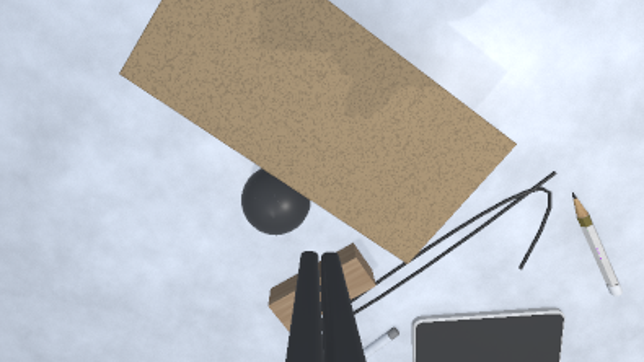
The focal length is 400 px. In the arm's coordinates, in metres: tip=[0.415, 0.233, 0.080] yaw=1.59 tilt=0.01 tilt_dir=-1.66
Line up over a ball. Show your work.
Ball: pixel (273, 204)
Spot straight below the gripper: (316, 168)
Gap right in the image: about -0.030 m
Gap up in the image: about -0.044 m
Image right, in the arm's axes = (cos(yaw), sin(yaw)) = (cos(1.59), sin(1.59)) = (-0.019, 1.000)
Image up, in the arm's axes = (-sin(yaw), cos(yaw)) = (-1.000, -0.019)
Move = gap right * image right + gap up * image up = -0.030 * (-0.019, 1.000) + (-0.044) * (-1.000, -0.019) = (0.045, -0.029) m
New position = tip + move = (0.415, 0.233) + (0.045, -0.029) = (0.460, 0.204) m
Length of the move = sqrt(0.045^2 + (-0.029)^2) = 0.054 m
Lined up before moving (within 0.02 m)? 0.054 >= 0.02, so no
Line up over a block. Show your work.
Block: pixel (354, 279)
Spot straight below the gripper: (316, 168)
Gap right in the image: about 0.041 m
Gap up in the image: about -0.129 m
Image right, in the arm's axes = (cos(yaw), sin(yaw)) = (cos(1.59), sin(1.59)) = (-0.019, 1.000)
Image up, in the arm's axes = (-sin(yaw), cos(yaw)) = (-1.000, -0.019)
Move = gap right * image right + gap up * image up = 0.041 * (-0.019, 1.000) + (-0.129) * (-1.000, -0.019) = (0.128, 0.043) m
New position = tip + move = (0.415, 0.233) + (0.128, 0.043) = (0.543, 0.276) m
Length of the move = sqrt(0.128^2 + 0.043^2) = 0.135 m
Lined up before moving (within 0.02 m)? 0.135 >= 0.02, so no
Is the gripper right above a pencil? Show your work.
Pencil: pixel (597, 248)
Spot straight below the gripper: (316, 168)
Gap right in the image: about 0.256 m
Gap up in the image: about -0.096 m
Image right, in the arm's axes = (cos(yaw), sin(yaw)) = (cos(1.59), sin(1.59)) = (-0.019, 1.000)
Image up, in the arm's axes = (-sin(yaw), cos(yaw)) = (-1.000, -0.019)
Move = gap right * image right + gap up * image up = 0.256 * (-0.019, 1.000) + (-0.096) * (-1.000, -0.019) = (0.091, 0.258) m
New position = tip + move = (0.415, 0.233) + (0.091, 0.258) = (0.506, 0.491) m
Length of the move = sqrt(0.091^2 + 0.258^2) = 0.274 m
Lined up (within 0.02 m)? 0.274 >= 0.02, so no
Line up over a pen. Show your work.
Pen: pixel (380, 341)
Spot straight below the gripper: (316, 168)
Gap right in the image: about 0.074 m
Gap up in the image: about -0.209 m
Image right, in the arm's axes = (cos(yaw), sin(yaw)) = (cos(1.59), sin(1.59)) = (-0.019, 1.000)
Image up, in the arm's axes = (-sin(yaw), cos(yaw)) = (-1.000, -0.019)
Move = gap right * image right + gap up * image up = 0.074 * (-0.019, 1.000) + (-0.209) * (-1.000, -0.019) = (0.208, 0.078) m
New position = tip + move = (0.415, 0.233) + (0.208, 0.078) = (0.623, 0.311) m
Length of the move = sqrt(0.208^2 + 0.078^2) = 0.222 m
Lined up before moving (within 0.02 m)? 0.222 >= 0.02, so no
